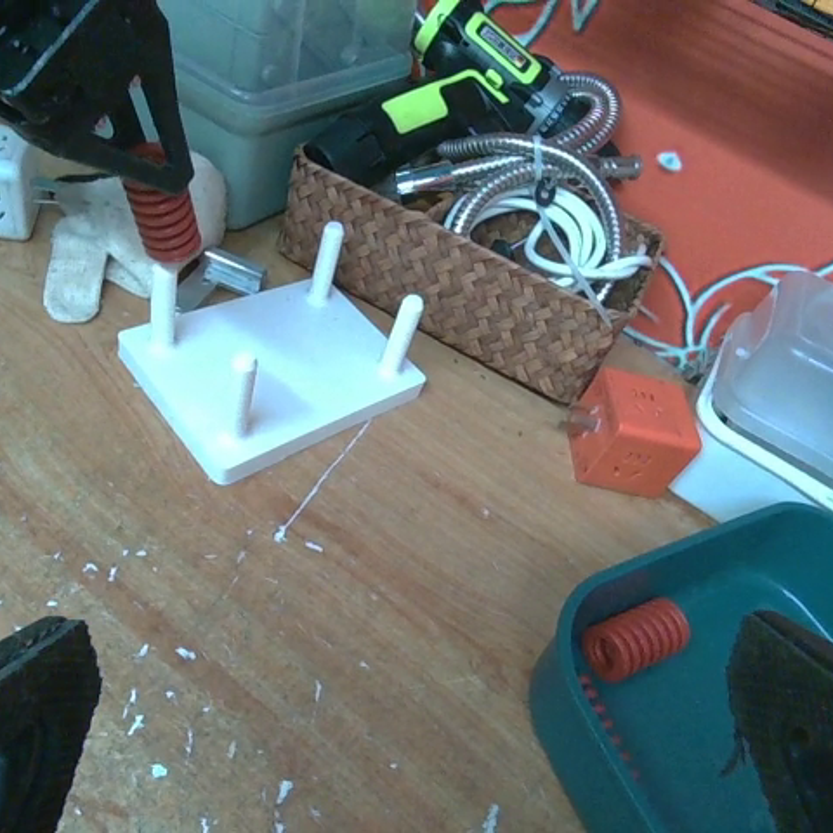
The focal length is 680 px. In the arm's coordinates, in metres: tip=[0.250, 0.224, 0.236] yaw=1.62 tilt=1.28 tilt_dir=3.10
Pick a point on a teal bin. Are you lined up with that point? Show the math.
Teal bin: pixel (629, 788)
Where the gripper would land if lowered straight down: below the image
Gap right in the image ~ 0.133 m
Gap up in the image ~ 0.039 m
Image right, in the arm's axes = (cos(yaw), sin(yaw)) = (cos(1.62), sin(1.62)) = (-0.049, 0.999)
Image up, in the arm's axes = (-sin(yaw), cos(yaw)) = (-0.999, -0.049)
Move = gap right * image right + gap up * image up = 0.133 * (-0.049, 0.999) + 0.039 * (-0.999, -0.049) = (-0.045, 0.131) m
New position = tip + move = (0.250, 0.224) + (-0.045, 0.131) = (0.205, 0.355) m
Distance to move = sqrt((-0.045)**2 + 0.131**2) = 0.139 m
Lined up (within 0.02 m)? 0.139 >= 0.02, so no
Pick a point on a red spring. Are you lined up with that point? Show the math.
Red spring: pixel (622, 646)
Where the gripper would land if lowered straight down: below the image
Gap right in the image ~ 0.166 m
Gap up in the image ~ 0.117 m
Image right, in the arm's axes = (cos(yaw), sin(yaw)) = (cos(1.62), sin(1.62)) = (-0.049, 0.999)
Image up, in the arm's axes = (-sin(yaw), cos(yaw)) = (-0.999, -0.049)
Move = gap right * image right + gap up * image up = 0.166 * (-0.049, 0.999) + 0.117 * (-0.999, -0.049) = (-0.125, 0.160) m
New position = tip + move = (0.250, 0.224) + (-0.125, 0.160) = (0.125, 0.384) m
Distance to move = sqrt((-0.125)**2 + 0.160**2) = 0.203 m
Lined up (within 0.02 m)? 0.203 >= 0.02, so no
